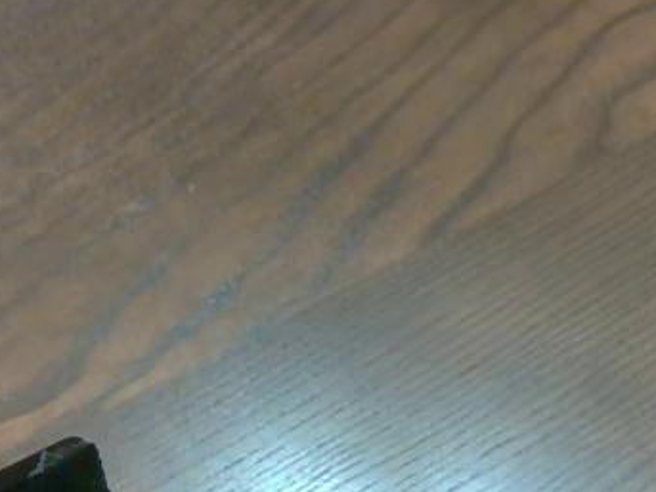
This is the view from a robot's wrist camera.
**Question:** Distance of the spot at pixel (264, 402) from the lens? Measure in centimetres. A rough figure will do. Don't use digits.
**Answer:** Twenty-five centimetres

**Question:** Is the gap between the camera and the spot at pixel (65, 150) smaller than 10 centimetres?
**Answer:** No

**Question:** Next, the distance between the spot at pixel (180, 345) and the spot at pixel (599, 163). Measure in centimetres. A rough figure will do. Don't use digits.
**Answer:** Eighteen centimetres

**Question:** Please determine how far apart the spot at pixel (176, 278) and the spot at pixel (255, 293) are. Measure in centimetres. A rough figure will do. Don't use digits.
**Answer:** Three centimetres

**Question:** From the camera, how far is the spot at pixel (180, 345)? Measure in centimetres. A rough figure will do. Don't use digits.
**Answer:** Twenty-five centimetres

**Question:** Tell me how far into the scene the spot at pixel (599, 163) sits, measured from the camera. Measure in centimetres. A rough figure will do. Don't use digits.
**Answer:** Twenty-three centimetres

